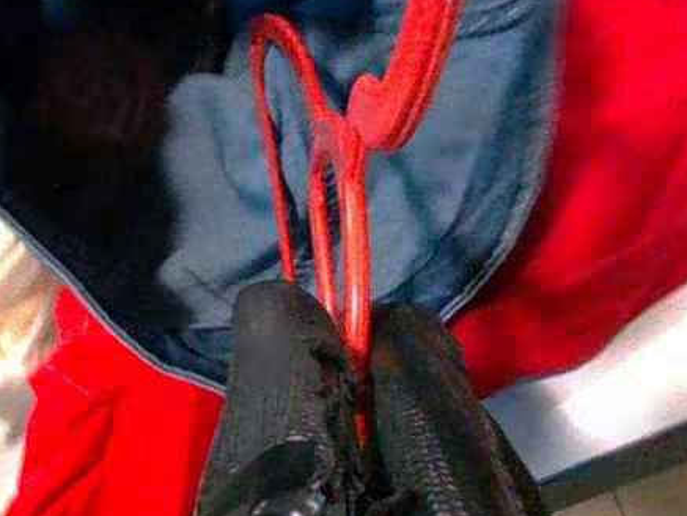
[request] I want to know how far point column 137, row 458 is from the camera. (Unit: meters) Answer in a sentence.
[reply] Point column 137, row 458 sits 0.254 meters from the camera.
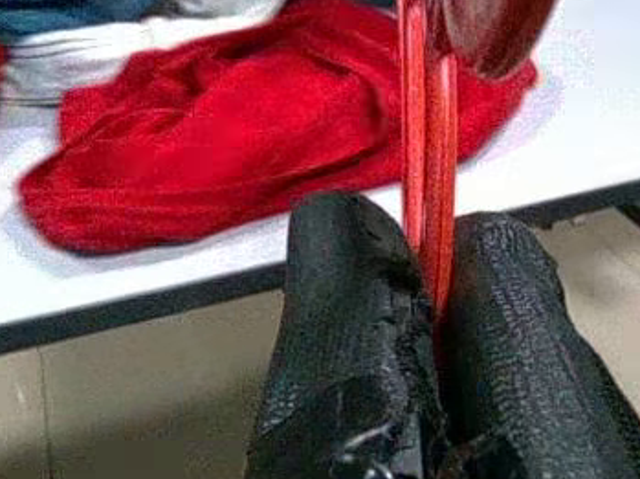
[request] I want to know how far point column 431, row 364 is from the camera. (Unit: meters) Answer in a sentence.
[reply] Point column 431, row 364 sits 0.067 meters from the camera.
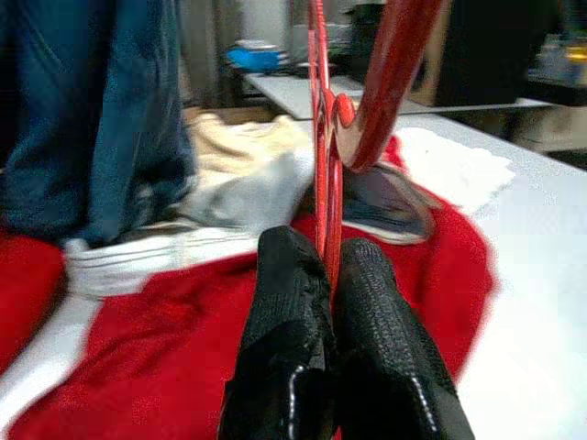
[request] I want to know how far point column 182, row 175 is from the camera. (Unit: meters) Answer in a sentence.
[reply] Point column 182, row 175 sits 0.333 meters from the camera.
